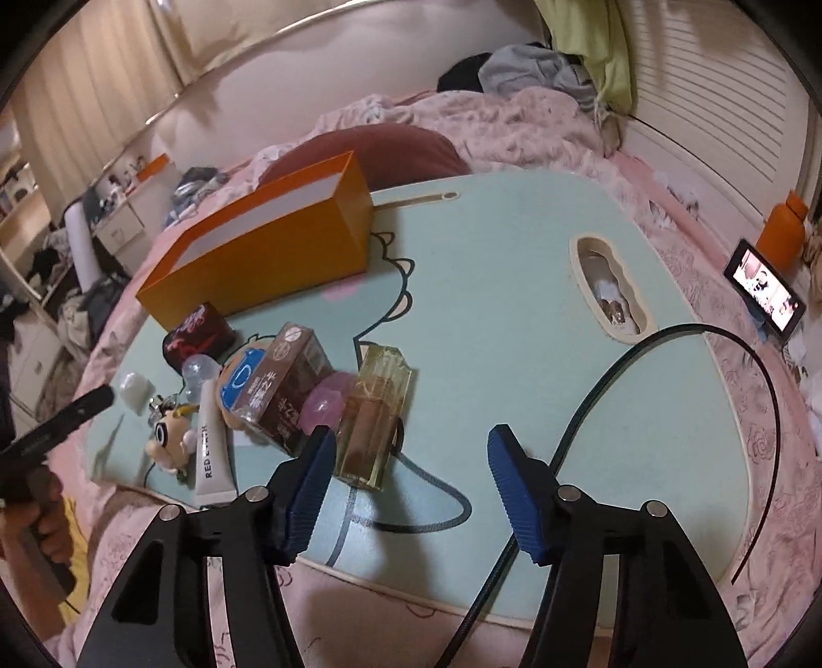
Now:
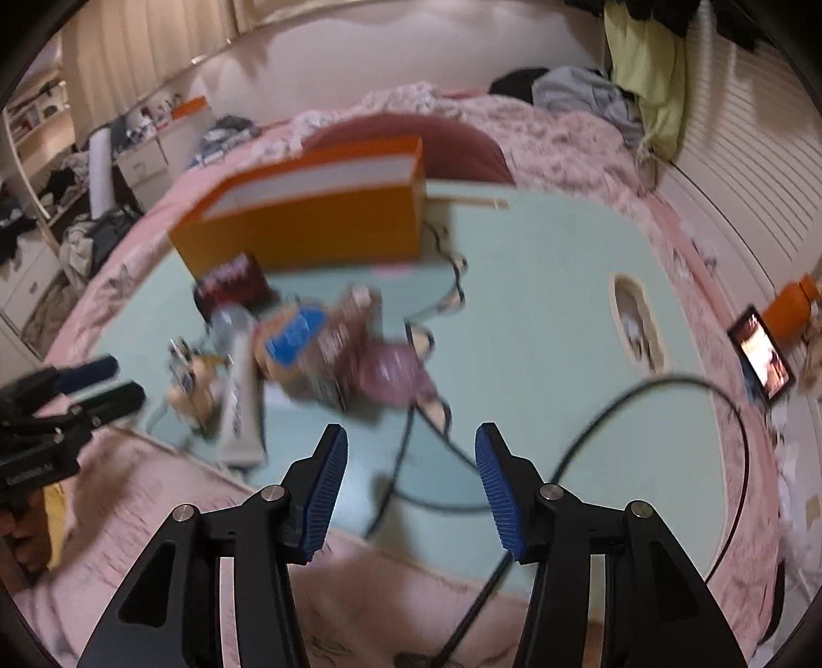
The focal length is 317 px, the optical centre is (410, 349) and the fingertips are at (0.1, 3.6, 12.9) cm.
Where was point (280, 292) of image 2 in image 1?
[243, 334]
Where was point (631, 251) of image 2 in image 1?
[593, 211]
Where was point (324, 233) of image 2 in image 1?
[269, 268]
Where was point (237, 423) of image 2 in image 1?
[208, 465]
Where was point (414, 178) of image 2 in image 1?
[339, 193]
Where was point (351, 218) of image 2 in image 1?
[289, 247]
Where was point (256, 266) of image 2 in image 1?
[215, 313]
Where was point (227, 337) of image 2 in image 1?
[196, 387]
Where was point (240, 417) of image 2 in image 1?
[210, 460]
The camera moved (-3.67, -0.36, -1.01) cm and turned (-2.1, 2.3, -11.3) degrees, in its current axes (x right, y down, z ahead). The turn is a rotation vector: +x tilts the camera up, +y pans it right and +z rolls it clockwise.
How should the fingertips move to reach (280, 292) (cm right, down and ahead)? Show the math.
Match in image 1: (243, 334)
Lens distortion: too large to triangulate
Estimated depth ≈ 23.9 cm
Right of the camera ≈ -10.6 cm
Down from the camera ≈ -4.6 cm
Offset = (right, down, depth) − fingertips = (-10.6, -4.6, 23.9) − (0.1, 3.6, 12.9) = (-10.7, -8.2, 11.0) cm
If I closed now, would that point be between the fingertips? no
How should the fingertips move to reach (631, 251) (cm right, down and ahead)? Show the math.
Match in image 1: (593, 211)
Lens distortion: too large to triangulate
Estimated depth ≈ 23.4 cm
Right of the camera ≈ 20.7 cm
Down from the camera ≈ -9.2 cm
Offset = (right, down, depth) − fingertips = (20.7, -9.2, 23.4) − (0.1, 3.6, 12.9) = (20.6, -12.8, 10.5) cm
If I closed now, would that point be between the fingertips? no
